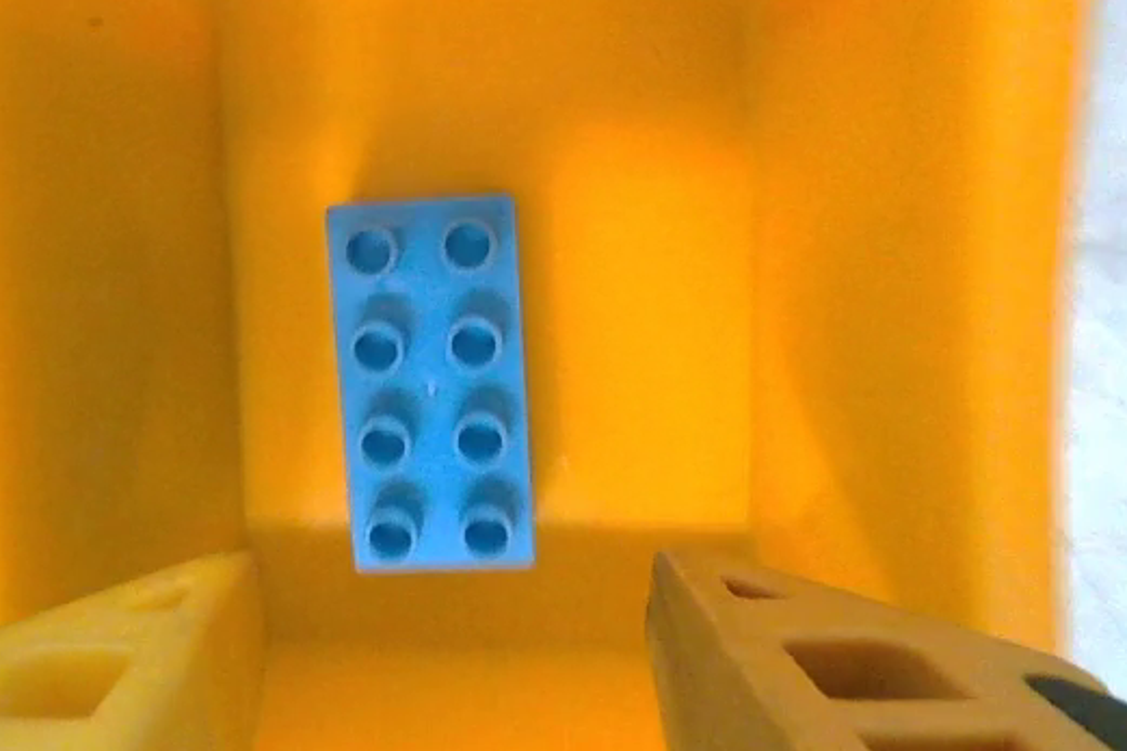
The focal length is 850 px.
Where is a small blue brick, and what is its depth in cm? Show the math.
Position in the image: (422, 273)
Endpoints: (419, 203), (444, 570)
Size in the image = √((444 - 419)² + (570 - 203)²) = 368 px
Real size ≈ 6.0 cm
Depth = focal length · real size / size in the image = 850 · 6.0 / 368 = 13.9 cm
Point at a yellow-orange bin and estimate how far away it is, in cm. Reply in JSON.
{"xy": [740, 9], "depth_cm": 14.6}
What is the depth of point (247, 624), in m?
0.087
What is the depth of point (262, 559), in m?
0.166
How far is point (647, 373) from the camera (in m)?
0.155
